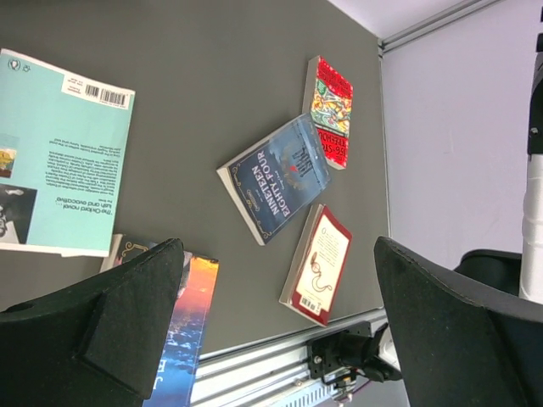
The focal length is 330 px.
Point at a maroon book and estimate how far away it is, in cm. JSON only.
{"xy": [318, 263], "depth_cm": 61.9}
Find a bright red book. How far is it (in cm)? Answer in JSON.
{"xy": [327, 110], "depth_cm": 67.8}
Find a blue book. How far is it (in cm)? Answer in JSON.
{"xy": [280, 178], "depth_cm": 56.4}
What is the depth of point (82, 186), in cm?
35.5
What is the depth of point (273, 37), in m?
0.613
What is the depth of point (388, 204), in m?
0.850
